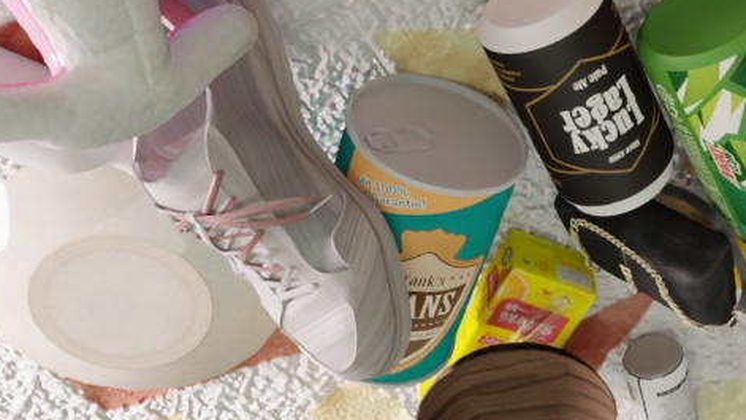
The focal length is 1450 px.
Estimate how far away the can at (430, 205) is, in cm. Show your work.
Edge pixels: (483, 94), (374, 379)
Physical span ≈ 16.9 cm
Span in pixels = √((483 − 374)² + (379 − 94)²) = 305 px
Distance = focal length × physical span ÷ span in pixels = 1450 × 16.9 ÷ 305 = 80.3 cm
